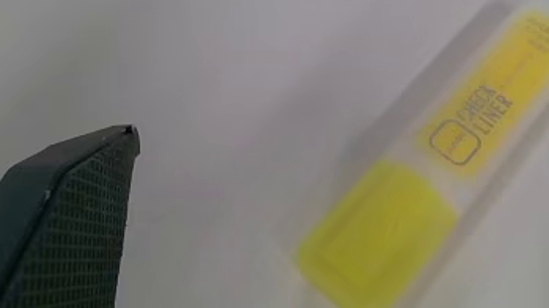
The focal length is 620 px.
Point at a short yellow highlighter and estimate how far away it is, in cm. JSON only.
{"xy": [383, 234], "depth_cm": 15.0}
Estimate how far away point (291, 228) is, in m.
0.15
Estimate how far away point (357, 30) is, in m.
0.19
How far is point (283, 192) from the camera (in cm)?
16.0
